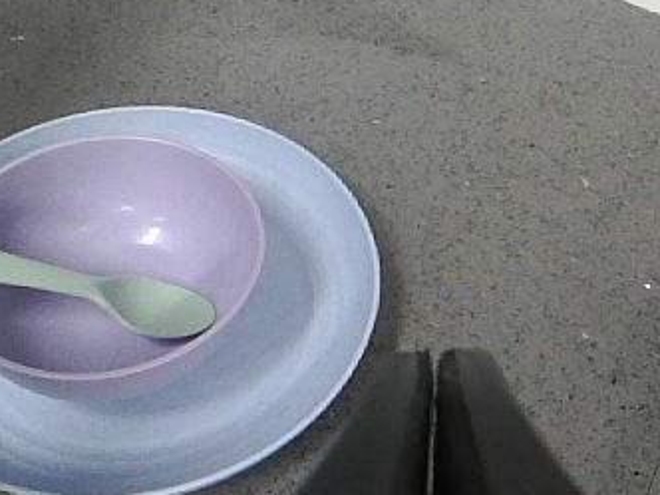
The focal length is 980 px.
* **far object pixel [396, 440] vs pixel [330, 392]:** Pixel [330, 392].
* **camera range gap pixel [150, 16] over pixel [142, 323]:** 18 cm.
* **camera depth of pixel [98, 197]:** 48 cm.
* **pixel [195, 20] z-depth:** 63 cm.
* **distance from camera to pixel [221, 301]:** 46 cm.
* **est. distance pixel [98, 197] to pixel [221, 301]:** 8 cm.
